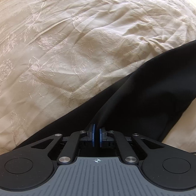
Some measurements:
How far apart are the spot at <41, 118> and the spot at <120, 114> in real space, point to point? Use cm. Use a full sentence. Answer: The spot at <41, 118> and the spot at <120, 114> sit about 12.4 cm from each other.
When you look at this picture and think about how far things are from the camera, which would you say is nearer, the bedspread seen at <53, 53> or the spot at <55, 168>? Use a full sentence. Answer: Of the bedspread seen at <53, 53> and the spot at <55, 168>, the camera is closer to the spot at <55, 168>.
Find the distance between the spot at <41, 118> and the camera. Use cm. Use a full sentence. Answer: Measured from the camera, the spot at <41, 118> is 16.1 cm away.
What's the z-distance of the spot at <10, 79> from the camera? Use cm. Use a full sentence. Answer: The spot at <10, 79> has a depth from the camera of 17.2 cm.
